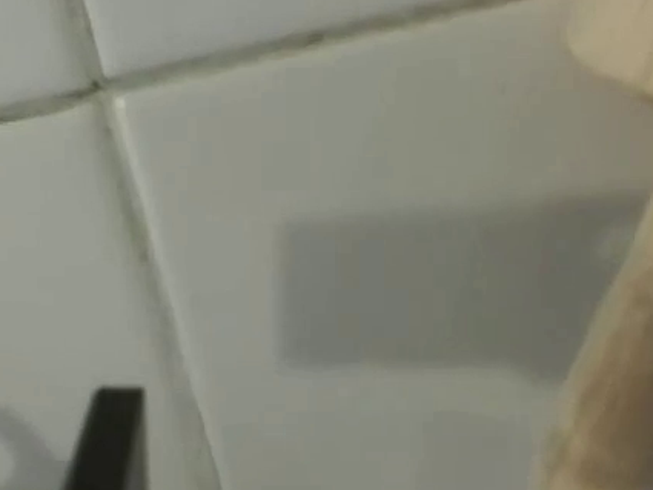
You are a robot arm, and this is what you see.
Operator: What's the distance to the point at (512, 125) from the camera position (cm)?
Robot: 20.1
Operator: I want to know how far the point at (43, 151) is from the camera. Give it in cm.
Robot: 19.6
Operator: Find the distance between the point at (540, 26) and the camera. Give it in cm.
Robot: 19.6
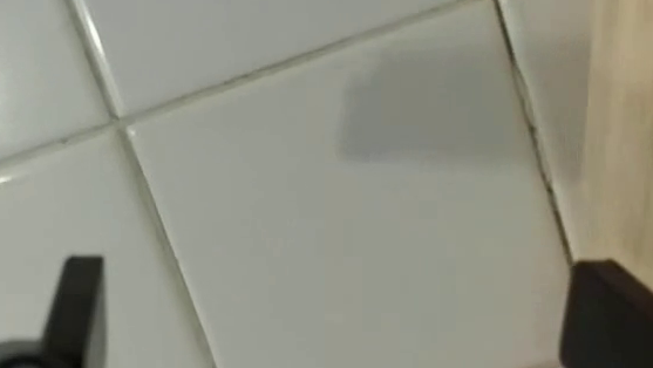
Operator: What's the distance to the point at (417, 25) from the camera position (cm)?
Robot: 24.7
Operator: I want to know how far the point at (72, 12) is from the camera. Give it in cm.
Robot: 24.3
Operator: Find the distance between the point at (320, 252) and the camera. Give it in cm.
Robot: 26.3
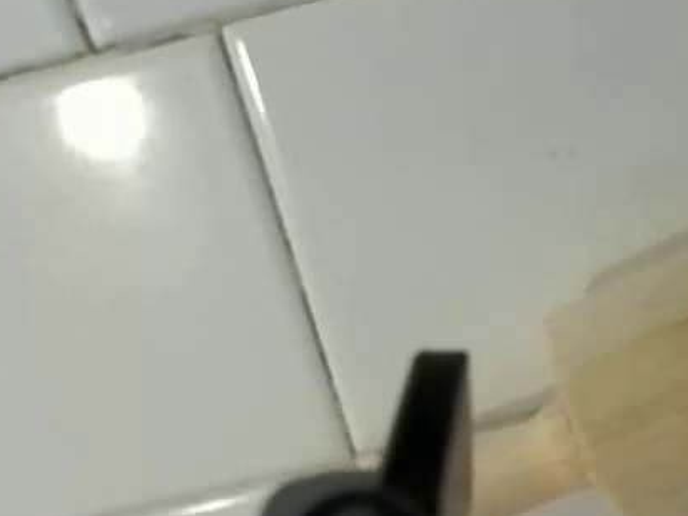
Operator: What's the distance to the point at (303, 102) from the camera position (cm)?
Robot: 29.4
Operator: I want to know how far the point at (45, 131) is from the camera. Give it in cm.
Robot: 30.7
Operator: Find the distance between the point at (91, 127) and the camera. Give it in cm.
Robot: 30.5
